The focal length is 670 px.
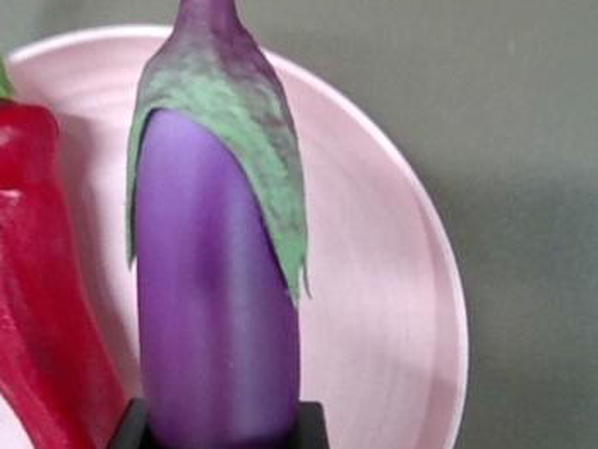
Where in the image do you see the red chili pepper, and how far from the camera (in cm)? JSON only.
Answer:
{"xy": [12, 283], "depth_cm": 18.5}

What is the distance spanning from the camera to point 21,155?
18.3 cm

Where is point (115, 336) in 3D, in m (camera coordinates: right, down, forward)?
(-0.062, 0.038, 0.222)

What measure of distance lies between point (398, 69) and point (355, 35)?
0.061 feet

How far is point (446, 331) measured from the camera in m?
0.206

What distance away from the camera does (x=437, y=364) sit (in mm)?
209

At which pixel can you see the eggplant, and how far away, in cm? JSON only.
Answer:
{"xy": [213, 292], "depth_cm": 12.1}

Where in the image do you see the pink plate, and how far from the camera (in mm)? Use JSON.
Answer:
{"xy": [389, 311], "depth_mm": 216}

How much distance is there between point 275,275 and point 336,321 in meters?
0.101

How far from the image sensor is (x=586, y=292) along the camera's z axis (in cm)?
23.0

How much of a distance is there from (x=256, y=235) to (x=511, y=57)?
14.4 centimetres

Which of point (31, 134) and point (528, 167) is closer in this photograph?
point (31, 134)

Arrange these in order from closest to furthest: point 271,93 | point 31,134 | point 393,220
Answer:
point 271,93
point 31,134
point 393,220

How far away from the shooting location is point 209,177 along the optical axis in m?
0.116

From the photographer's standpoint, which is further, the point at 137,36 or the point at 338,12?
the point at 338,12

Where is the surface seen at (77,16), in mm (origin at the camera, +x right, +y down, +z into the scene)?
(-75, -71, 221)

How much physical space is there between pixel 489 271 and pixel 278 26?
4.31 inches

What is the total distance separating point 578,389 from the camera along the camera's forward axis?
0.762 ft

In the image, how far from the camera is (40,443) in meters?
0.193

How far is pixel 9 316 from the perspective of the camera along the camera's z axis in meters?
0.185
